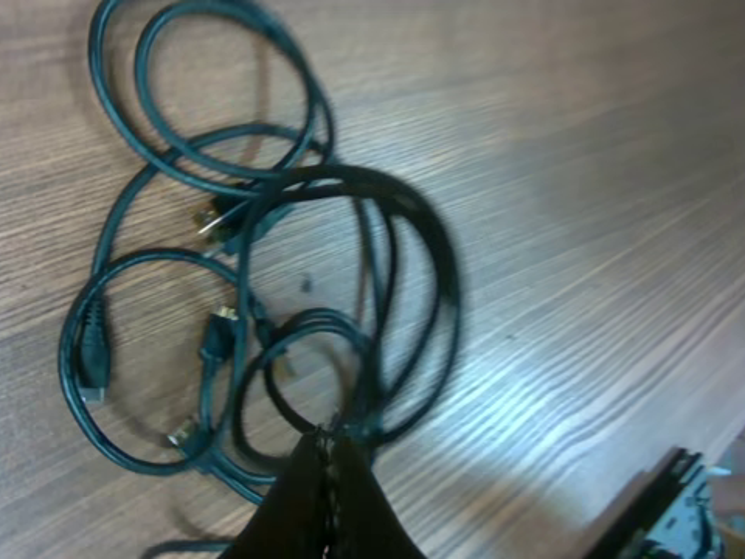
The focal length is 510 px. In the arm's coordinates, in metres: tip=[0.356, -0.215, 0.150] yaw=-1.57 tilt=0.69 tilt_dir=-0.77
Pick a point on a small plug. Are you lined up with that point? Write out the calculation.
Small plug: at (93, 340)
Going straight down, the gripper lands at: (159, 356)
Offset right in the picture ≈ -0.028 m
Offset up in the picture ≈ 0.009 m
Picture right, in the arm's axes = (cos(yaw), sin(yaw)) = (cos(-1.57), sin(-1.57)) = (0.001, -1.000)
Picture up, in the arm's axes = (-sin(yaw), cos(yaw)) = (1.000, 0.001)
Move = offset right * picture right + offset up * picture up = -0.028 * (0.001, -1.000) + 0.009 * (1.000, 0.001) = (0.009, 0.028) m
New position = tip + move = (0.356, -0.215) + (0.009, 0.028) = (0.365, -0.187) m
Distance to move = sqrt(0.009^2 + 0.028^2) = 0.029 m
Lined up (within 0.02 m)? 0.029 >= 0.02, so no
